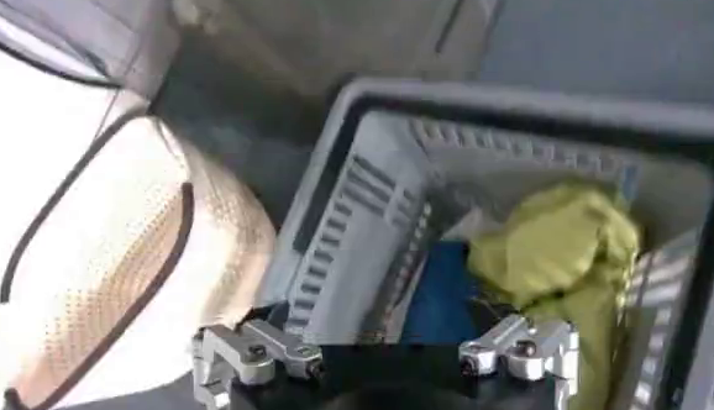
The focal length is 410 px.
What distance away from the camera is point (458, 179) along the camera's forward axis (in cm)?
39.2

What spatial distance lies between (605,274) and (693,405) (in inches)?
4.87

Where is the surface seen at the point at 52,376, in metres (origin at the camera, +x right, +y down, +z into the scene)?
(-0.371, 0.209, 0.495)

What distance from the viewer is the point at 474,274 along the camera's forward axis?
0.36 meters

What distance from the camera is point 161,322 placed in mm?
432

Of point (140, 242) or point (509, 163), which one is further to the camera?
point (140, 242)

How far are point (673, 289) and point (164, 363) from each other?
0.51m

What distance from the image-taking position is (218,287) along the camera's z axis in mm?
466

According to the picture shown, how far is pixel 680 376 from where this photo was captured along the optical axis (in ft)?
0.61

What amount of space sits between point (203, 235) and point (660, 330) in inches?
15.41

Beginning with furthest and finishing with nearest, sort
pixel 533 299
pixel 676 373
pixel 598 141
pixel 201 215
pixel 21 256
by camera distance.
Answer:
1. pixel 21 256
2. pixel 201 215
3. pixel 533 299
4. pixel 598 141
5. pixel 676 373

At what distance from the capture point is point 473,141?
12.46 inches

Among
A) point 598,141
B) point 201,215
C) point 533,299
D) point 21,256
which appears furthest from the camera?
point 21,256

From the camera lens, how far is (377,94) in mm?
334

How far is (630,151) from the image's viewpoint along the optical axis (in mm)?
242

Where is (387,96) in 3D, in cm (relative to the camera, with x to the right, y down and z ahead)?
(2.4, -8.7, 32.9)

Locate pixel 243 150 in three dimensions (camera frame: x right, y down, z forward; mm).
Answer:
(-188, -91, 683)

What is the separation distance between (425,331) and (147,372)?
355 millimetres

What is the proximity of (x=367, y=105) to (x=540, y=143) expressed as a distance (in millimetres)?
141

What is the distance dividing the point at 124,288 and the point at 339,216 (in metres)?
0.41

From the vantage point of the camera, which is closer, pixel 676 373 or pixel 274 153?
pixel 676 373

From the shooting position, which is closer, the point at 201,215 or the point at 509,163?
the point at 509,163

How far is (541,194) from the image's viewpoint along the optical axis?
0.32 meters
